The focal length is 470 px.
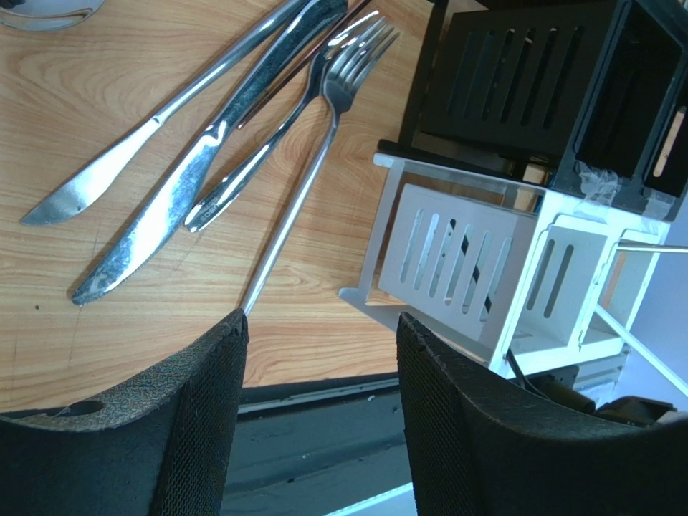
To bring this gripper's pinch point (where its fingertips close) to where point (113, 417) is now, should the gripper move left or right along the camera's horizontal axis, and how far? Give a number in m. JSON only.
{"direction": "left", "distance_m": 0.025}

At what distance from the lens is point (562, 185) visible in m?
0.237

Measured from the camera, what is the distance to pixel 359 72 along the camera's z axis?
28.9 cm

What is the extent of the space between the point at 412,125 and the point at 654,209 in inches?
6.74

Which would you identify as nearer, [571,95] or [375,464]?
[571,95]

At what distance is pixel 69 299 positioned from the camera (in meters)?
0.231

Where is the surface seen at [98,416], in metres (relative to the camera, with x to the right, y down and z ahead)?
(-0.035, 0.023, 0.065)

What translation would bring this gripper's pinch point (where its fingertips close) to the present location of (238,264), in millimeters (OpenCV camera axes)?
(-58, -17, 137)

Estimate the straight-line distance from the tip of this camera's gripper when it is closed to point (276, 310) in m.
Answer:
0.173

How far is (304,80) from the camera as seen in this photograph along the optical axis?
273mm

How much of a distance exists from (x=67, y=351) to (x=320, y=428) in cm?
21.4

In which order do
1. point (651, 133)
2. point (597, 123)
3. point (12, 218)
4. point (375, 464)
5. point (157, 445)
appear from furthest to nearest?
point (375, 464) > point (597, 123) > point (651, 133) > point (12, 218) > point (157, 445)

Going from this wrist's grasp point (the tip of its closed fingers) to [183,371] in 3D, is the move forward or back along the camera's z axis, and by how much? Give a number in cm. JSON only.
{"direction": "back", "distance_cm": 5.7}

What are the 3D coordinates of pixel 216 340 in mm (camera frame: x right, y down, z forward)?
(-31, 20, 112)

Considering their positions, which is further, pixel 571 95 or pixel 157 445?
pixel 571 95

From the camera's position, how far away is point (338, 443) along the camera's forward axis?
0.403 meters

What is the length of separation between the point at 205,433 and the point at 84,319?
182 mm

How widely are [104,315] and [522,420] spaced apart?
23.5 cm

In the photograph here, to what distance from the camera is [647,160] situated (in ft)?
0.942

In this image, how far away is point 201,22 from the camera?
22.8 centimetres

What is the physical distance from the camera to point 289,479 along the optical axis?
1.239ft

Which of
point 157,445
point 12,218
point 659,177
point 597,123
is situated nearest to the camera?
point 157,445

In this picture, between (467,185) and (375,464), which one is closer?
(467,185)

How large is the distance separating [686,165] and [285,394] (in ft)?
1.103

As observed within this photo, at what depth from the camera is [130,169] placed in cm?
23.0

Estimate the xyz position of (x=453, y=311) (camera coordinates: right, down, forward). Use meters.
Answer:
(0.065, 0.032, 0.280)
